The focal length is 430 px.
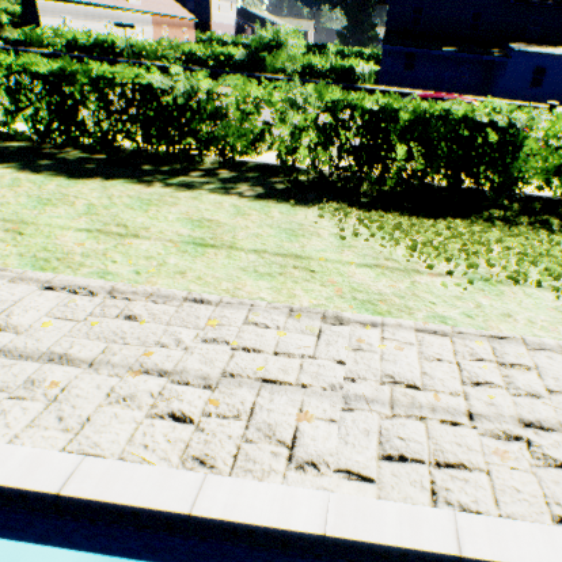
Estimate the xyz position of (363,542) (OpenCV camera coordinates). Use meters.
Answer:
(0.50, 1.58, 2.50)

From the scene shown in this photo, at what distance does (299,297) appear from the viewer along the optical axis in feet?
16.8

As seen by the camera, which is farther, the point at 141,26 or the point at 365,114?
the point at 141,26

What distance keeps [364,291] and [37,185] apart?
631cm

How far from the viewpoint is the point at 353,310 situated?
194 inches

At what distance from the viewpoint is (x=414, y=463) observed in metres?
3.04

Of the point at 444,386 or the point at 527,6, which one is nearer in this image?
the point at 444,386

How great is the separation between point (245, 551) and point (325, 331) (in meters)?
2.20

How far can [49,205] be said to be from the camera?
7.44 metres

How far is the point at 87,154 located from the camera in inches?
411

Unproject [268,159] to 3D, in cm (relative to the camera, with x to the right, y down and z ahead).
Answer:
(-24, -287, 1063)

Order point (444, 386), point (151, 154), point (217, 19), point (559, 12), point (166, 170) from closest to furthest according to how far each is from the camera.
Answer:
point (444, 386) → point (166, 170) → point (151, 154) → point (559, 12) → point (217, 19)

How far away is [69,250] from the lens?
6.02 metres

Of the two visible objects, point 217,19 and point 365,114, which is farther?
point 217,19

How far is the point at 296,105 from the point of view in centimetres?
873

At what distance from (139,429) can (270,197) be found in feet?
19.0

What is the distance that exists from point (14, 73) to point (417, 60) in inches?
1494

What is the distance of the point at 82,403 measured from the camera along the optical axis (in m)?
3.57

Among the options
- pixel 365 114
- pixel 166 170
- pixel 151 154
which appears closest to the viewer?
pixel 365 114

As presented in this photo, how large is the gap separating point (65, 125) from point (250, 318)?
295 inches

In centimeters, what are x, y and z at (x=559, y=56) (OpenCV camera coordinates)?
(2179, -1746, 3244)

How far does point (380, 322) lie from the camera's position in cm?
470

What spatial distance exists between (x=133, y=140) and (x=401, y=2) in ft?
123
